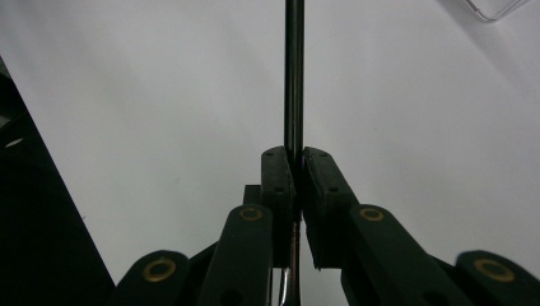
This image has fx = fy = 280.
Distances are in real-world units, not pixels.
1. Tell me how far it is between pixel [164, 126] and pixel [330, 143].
Roughly 11.8 centimeters.
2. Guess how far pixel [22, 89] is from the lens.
Roughly 21.4 centimeters.
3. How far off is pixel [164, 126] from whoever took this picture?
Roughly 20.0 centimeters.
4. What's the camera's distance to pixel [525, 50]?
Roughly 18.4 centimeters.
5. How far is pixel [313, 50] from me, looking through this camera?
Roughly 19.7 centimeters.
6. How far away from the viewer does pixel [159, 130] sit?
Roughly 20.0 centimeters.
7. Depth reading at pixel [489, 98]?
Roughly 18.2 centimeters.
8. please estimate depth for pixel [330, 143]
Roughly 18.8 centimeters.
